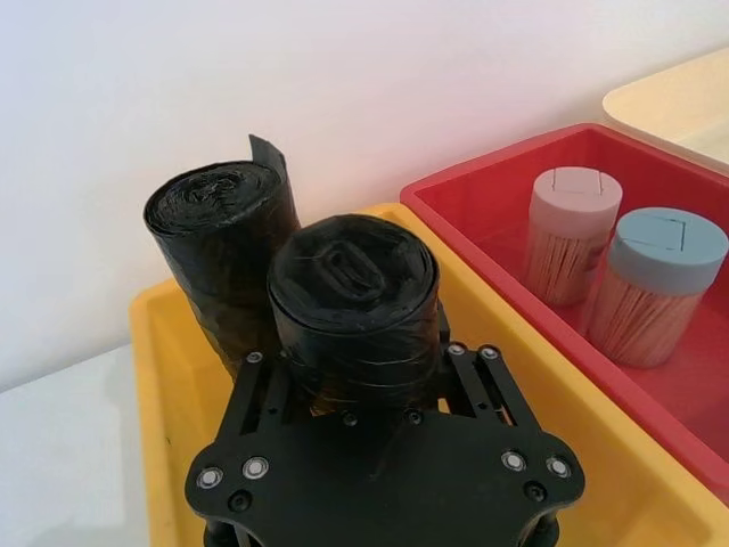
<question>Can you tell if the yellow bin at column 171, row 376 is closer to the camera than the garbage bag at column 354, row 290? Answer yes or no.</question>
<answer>no</answer>
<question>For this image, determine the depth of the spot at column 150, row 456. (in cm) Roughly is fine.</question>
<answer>19</answer>
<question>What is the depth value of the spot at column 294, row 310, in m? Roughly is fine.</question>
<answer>0.12</answer>
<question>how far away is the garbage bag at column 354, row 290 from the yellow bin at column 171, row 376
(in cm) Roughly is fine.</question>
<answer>18</answer>
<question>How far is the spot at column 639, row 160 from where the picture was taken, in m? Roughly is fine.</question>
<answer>0.34</answer>
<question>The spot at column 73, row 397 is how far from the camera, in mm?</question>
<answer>299</answer>
